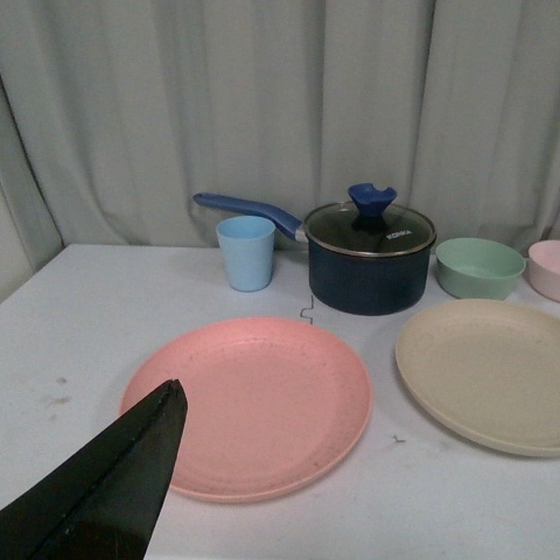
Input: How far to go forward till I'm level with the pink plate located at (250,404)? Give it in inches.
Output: Roughly 9.9 in
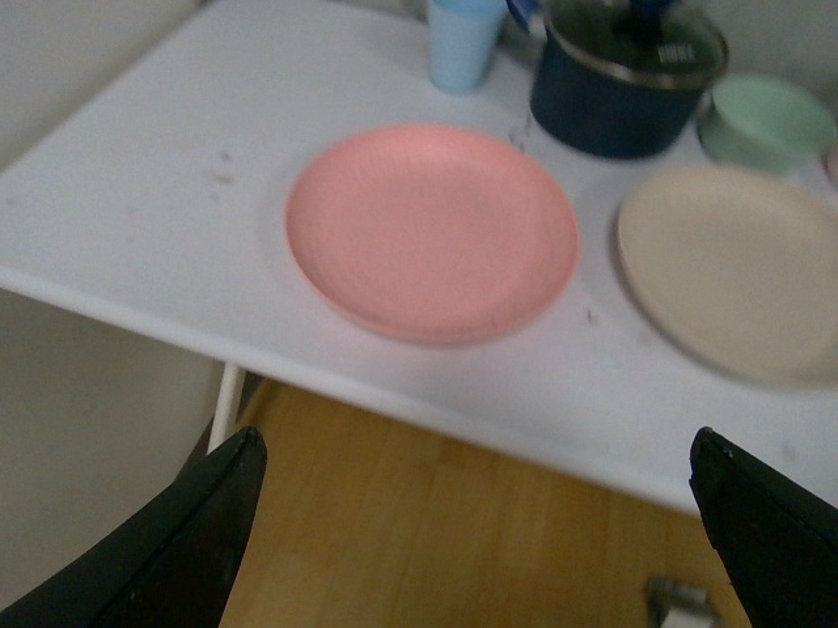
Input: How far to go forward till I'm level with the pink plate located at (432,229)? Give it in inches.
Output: Roughly 13.2 in
